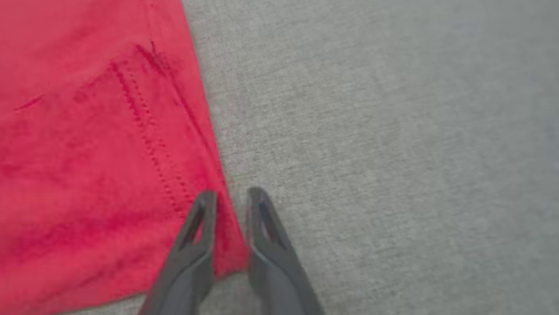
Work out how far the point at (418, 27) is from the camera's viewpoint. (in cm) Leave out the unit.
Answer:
14.6
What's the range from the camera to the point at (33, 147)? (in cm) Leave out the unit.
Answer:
11.2
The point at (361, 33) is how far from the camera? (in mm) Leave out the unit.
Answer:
145
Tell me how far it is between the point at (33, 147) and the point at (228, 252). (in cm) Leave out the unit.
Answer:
8.5
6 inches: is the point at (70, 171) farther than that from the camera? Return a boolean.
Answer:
False
